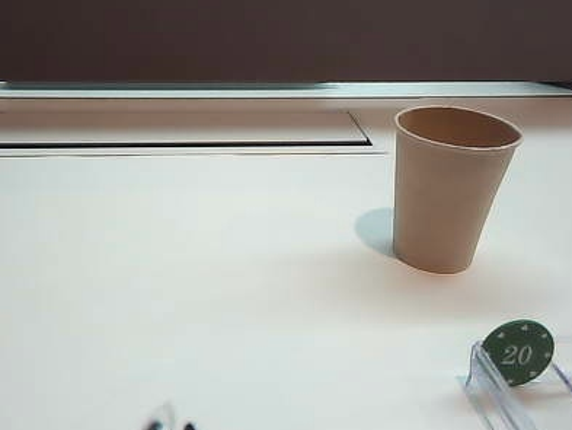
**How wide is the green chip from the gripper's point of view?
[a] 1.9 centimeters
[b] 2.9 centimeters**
b

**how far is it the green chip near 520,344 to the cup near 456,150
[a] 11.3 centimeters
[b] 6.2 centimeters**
a

